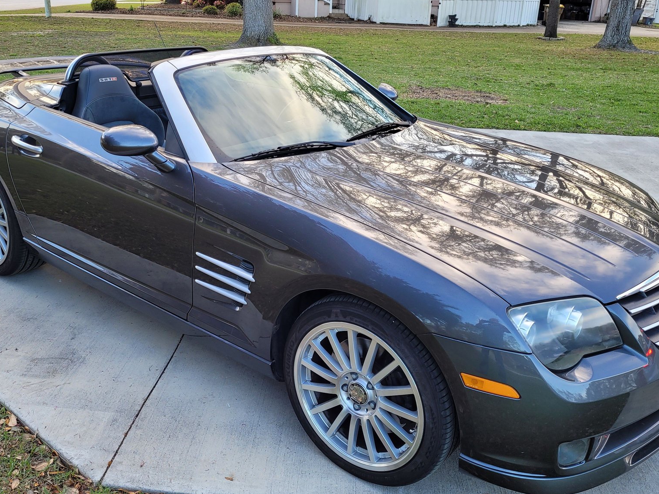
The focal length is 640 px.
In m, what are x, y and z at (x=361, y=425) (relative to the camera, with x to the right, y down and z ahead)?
(0.12, 0.70, 2.53)

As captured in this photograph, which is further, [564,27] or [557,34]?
[564,27]

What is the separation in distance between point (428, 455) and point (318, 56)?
263 centimetres

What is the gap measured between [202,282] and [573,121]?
7.37 metres

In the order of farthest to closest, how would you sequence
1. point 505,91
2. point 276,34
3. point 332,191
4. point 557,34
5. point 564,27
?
point 564,27
point 557,34
point 276,34
point 505,91
point 332,191

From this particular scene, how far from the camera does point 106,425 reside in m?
2.84

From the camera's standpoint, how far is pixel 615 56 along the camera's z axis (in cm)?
1730

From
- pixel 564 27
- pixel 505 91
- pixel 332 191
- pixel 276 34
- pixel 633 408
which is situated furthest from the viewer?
pixel 564 27

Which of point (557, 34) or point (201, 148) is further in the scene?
point (557, 34)

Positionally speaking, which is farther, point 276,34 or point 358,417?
point 276,34

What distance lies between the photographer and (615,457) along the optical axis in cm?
223

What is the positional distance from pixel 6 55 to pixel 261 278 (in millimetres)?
13793

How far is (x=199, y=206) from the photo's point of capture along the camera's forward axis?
274cm

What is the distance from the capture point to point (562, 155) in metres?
3.64

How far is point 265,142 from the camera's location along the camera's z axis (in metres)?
3.10

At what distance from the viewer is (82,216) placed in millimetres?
3297

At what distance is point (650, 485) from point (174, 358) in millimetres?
2248

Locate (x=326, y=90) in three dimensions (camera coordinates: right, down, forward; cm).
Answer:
(-2, -91, 368)

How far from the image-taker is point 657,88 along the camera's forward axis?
1205 centimetres

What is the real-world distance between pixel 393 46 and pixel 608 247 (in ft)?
54.3

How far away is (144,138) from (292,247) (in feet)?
2.89

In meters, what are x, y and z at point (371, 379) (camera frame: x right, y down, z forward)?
(0.16, 0.49, 2.41)

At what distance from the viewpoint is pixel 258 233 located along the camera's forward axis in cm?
256
